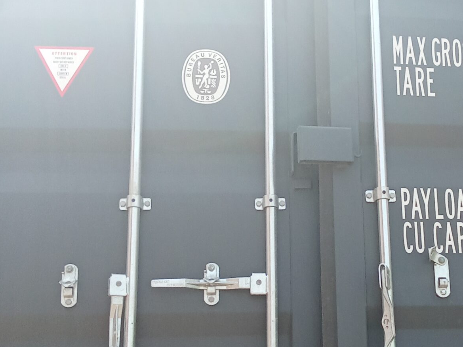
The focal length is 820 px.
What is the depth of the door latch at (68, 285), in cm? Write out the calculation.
Edge pixels: (69, 263), (67, 307)
Physical size ≈ 13.2 cm
Size in the image = √((69 − 67)² + (307 − 263)²) = 44 px
Distance from the camera = focal length × physical size / size in the image = 820 × 13.2 / 44 = 246.0 cm
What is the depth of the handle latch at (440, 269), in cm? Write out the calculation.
Edge pixels: (435, 246), (444, 297)
Physical size ≈ 15.9 cm
Size in the image = √((444 − 435)² + (297 − 246)²) = 52 px
Distance from the camera = focal length × physical size / size in the image = 820 × 15.9 / 52 = 250.7 cm
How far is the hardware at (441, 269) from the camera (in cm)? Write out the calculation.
Edge pixels: (435, 246), (444, 297)
Physical size ≈ 15.9 cm
Size in the image = √((444 − 435)² + (297 − 246)²) = 52 px
Distance from the camera = focal length × physical size / size in the image = 820 × 15.9 / 52 = 250.7 cm
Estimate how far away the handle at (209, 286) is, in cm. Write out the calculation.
Edge pixels: (151, 281), (267, 289)
Physical size ≈ 35.4 cm
Size in the image = √((267 − 151)² + (289 − 281)²) = 116 px
Distance from the camera = focal length × physical size / size in the image = 820 × 35.4 / 116 = 250.2 cm
